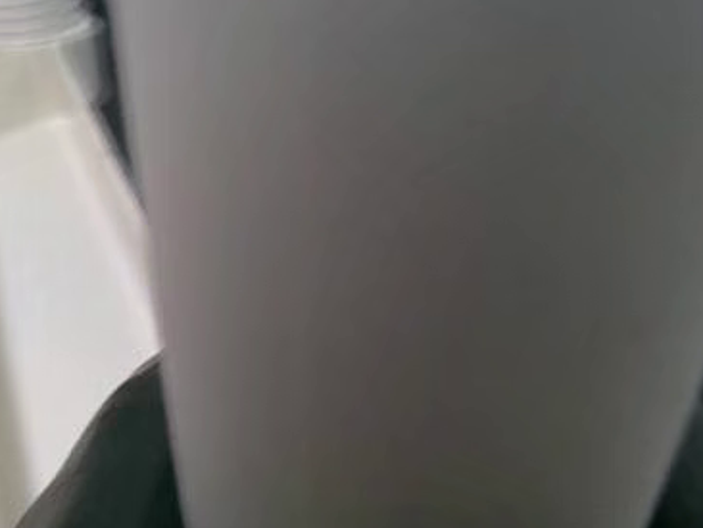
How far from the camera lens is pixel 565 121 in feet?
0.17

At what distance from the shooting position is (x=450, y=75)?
49 mm

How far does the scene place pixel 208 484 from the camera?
0.06m

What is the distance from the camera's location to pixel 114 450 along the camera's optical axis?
0.204 feet

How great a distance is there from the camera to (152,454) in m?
0.06

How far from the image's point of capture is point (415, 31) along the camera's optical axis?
47 mm

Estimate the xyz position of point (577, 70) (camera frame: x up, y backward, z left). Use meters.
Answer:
(0.012, -0.049, -0.014)

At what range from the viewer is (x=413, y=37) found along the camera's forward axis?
0.05 m

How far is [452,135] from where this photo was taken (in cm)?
5.1

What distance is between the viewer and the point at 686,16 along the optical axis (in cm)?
4.8
